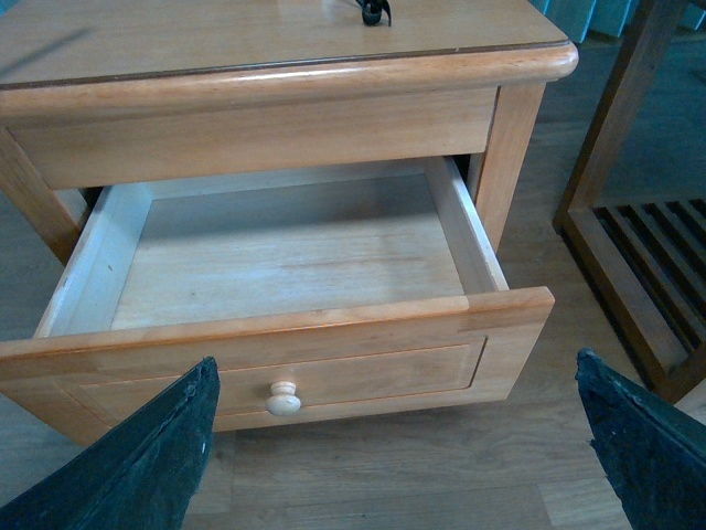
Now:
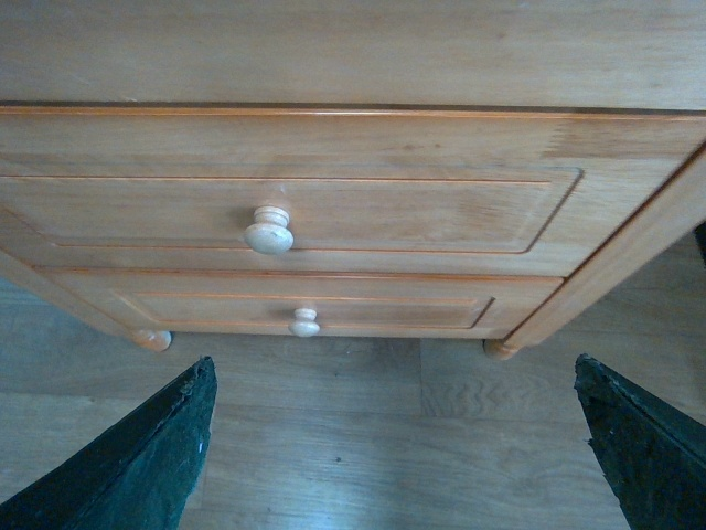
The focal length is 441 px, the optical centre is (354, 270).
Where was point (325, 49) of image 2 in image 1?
[310, 142]
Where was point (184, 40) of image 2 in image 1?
[254, 144]
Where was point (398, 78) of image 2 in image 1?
[340, 152]
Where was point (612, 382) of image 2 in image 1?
on the gripper
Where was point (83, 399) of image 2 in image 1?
hidden
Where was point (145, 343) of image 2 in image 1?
hidden
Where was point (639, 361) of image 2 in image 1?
[553, 355]
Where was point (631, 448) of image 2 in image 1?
on the gripper
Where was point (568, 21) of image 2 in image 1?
[399, 124]
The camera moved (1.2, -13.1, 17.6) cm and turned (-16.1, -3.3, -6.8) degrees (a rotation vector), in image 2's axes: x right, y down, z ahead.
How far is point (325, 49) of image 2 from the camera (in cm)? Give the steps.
In image 1: (310, 142)
Lens distortion: small
With the camera's turn undone = (310, 142) rotated by (16.1, 3.3, 6.8) degrees = (357, -11)
Shift in y = -11 - 49 = -60 px
Pixels from centre = -11 - 270 = -281 px
Depth = (focal length * move down - pixels from centre * move ahead) / shift = (441 * (-13.1) - (-281) * 17.6) / (-60) = (-5777.1 - (-4945.6)) / (-60) = -831.5 / (-60) = 13.9 cm
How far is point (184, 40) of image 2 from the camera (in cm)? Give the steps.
In image 1: (254, 144)
Lens distortion: small
With the camera's turn undone = (254, 144) rotated by (16.1, 3.3, 6.8) degrees = (294, -15)
Shift in x = 294 - 184 = 110 px
Pixels from centre = 294 - 354 = -60 px
Depth = (focal length * move right - pixels from centre * move ahead) / shift = (441 * 1.2 - (-60) * 17.6) / 110 = (529.2 - (-1056)) / 110 = 1585.2 / 110 = 14.4 cm
